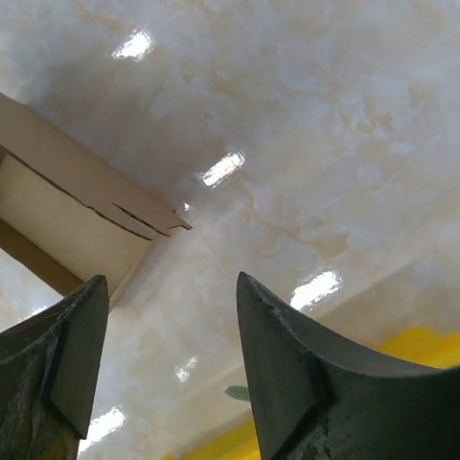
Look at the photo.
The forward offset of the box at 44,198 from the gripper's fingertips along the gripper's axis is 10.8 cm.
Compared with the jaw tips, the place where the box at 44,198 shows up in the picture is higher.
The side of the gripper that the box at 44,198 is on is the left.
